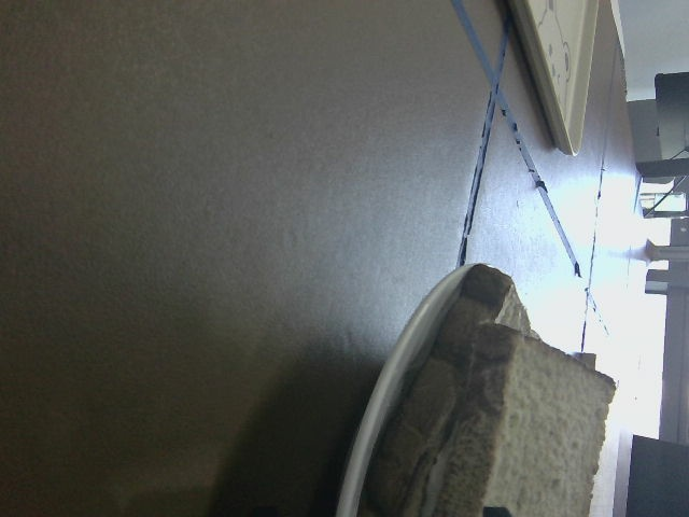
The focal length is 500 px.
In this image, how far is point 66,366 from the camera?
0.103m

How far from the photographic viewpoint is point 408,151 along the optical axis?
0.220 m

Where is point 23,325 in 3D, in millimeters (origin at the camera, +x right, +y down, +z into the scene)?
(-62, 12, 96)

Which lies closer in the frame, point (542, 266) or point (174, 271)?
point (174, 271)

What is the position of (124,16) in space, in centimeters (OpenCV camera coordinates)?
(-4.9, -5.4, 11.0)

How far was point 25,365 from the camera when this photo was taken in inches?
3.83

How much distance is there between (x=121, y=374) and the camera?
0.114 meters

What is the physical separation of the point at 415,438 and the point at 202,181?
110mm

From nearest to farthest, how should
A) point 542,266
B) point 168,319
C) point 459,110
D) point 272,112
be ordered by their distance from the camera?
point 168,319
point 272,112
point 459,110
point 542,266

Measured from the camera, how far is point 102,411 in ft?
0.362

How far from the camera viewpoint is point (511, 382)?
16.8cm

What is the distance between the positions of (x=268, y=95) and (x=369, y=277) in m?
0.082

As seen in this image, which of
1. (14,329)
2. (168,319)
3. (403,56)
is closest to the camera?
(14,329)

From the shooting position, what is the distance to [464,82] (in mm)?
268

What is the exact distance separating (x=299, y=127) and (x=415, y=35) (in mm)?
94

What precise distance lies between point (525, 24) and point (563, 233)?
0.734 ft

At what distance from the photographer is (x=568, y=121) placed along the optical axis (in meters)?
0.474

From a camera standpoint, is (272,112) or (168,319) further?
(272,112)

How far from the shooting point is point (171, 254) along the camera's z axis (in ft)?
0.403

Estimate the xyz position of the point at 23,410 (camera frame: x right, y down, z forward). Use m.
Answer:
(-0.063, 0.029, 0.097)

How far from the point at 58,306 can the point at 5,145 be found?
32 millimetres

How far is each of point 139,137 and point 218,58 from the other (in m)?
0.033

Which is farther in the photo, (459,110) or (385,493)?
(459,110)
